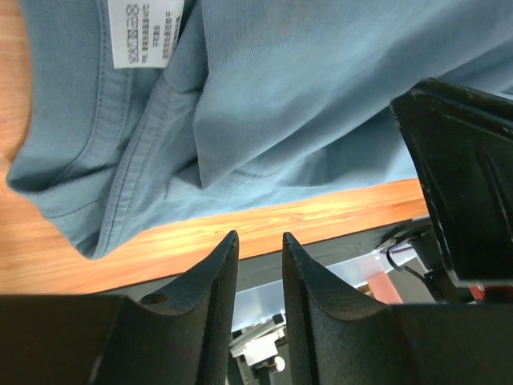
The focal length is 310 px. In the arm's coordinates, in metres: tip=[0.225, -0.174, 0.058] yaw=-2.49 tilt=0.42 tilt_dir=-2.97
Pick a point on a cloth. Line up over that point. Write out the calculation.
Cloth: pixel (266, 112)
Where the gripper would land: (235, 180)
Offset right in the image ≈ 0.017 m
Offset up in the image ≈ 0.041 m
Image right, in the arm's axes = (cos(yaw), sin(yaw)) = (cos(-2.49), sin(-2.49)) = (-0.795, -0.606)
Image up, in the arm's axes = (-sin(yaw), cos(yaw)) = (0.606, -0.795)
Move = offset right × image right + offset up × image up = 0.017 × (-0.795, -0.606) + 0.041 × (0.606, -0.795) = (0.011, -0.043) m
Goal = tip + move = (0.225, -0.174) + (0.011, -0.043) = (0.236, -0.217) m
Length of the move = √(0.011² + (-0.043)²) = 0.044 m
Already lined up (within 0.02 m)? 0.044 ≥ 0.02, so no
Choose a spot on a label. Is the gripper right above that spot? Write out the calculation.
Label: pixel (145, 27)
Where the gripper would land: (235, 180)
Offset right in the image ≈ -0.020 m
Offset up in the image ≈ 0.088 m
Image right, in the arm's axes = (cos(yaw), sin(yaw)) = (cos(-2.49), sin(-2.49)) = (-0.795, -0.606)
Image up, in the arm's axes = (-sin(yaw), cos(yaw)) = (0.606, -0.795)
Move = offset right × image right + offset up × image up = -0.020 × (-0.795, -0.606) + 0.088 × (0.606, -0.795) = (0.069, -0.058) m
Goal = tip + move = (0.225, -0.174) + (0.069, -0.058) = (0.294, -0.232) m
Length of the move = √(0.069² + (-0.058)²) = 0.090 m
Lined up (within 0.02 m)? 0.090 ≥ 0.02, so no
